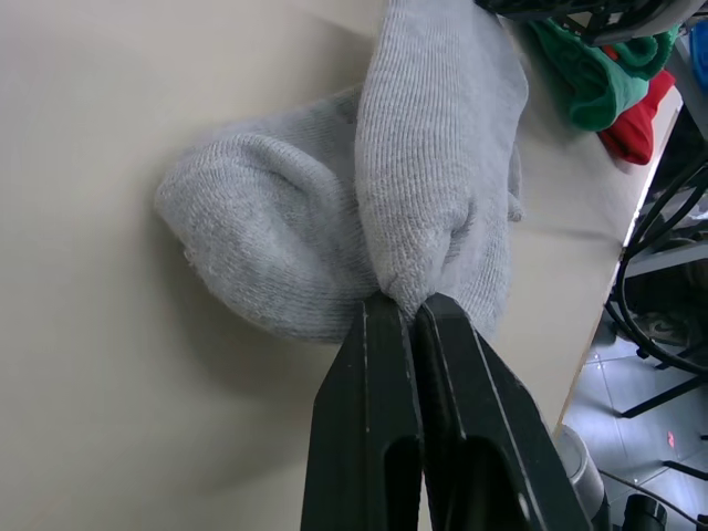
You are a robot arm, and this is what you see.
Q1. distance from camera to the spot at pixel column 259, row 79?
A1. About 5.6 in.

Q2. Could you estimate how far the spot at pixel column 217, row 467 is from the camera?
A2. About 3.8 in.

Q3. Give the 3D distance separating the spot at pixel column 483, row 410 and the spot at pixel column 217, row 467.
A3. About 2.6 in.

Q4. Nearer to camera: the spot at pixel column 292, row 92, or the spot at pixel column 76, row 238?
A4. The spot at pixel column 76, row 238.

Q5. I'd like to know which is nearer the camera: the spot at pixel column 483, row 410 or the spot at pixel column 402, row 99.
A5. The spot at pixel column 483, row 410.

